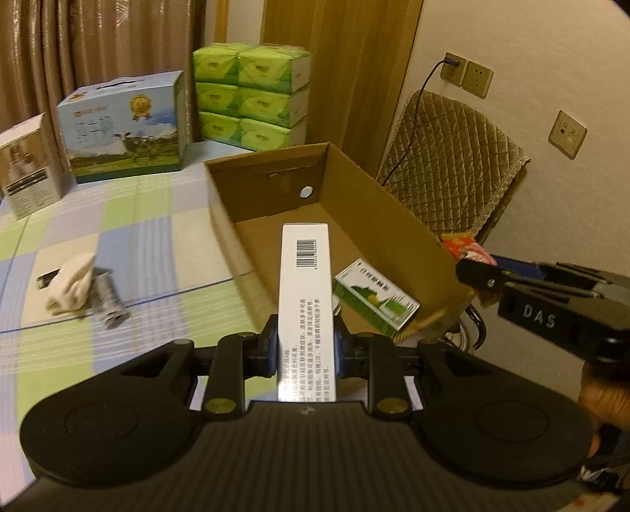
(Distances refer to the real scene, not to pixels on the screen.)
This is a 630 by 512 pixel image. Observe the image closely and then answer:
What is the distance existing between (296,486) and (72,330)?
0.438 m

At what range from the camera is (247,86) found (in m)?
0.566

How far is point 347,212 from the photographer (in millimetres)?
497

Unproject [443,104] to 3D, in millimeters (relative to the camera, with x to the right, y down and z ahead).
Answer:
(389, -418, 706)

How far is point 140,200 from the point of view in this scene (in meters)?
0.517

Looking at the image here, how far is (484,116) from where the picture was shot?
613 millimetres

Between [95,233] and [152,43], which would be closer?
[95,233]

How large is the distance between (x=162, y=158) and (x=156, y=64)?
39.33 inches

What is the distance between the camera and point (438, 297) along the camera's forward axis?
354 mm

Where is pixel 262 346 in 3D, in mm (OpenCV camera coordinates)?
(-17, 37, 107)

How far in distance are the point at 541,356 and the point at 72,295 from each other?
1.068 meters

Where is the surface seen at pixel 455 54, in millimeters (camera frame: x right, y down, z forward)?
(433, -575, 640)

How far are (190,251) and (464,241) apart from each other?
39.1cm

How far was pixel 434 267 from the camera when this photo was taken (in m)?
0.348

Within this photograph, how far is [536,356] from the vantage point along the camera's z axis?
2.032ft

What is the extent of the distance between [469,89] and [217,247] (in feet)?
2.556

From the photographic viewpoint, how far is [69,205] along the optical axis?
1.565 ft

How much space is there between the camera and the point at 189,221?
1.617 ft

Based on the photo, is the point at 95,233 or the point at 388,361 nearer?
the point at 388,361

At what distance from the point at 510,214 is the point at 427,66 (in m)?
0.522

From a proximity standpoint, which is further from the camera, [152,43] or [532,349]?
[152,43]

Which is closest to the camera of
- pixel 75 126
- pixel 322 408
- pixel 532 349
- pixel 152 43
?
pixel 322 408

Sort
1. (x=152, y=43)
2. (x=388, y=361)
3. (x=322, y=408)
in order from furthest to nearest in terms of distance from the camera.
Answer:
(x=152, y=43)
(x=388, y=361)
(x=322, y=408)
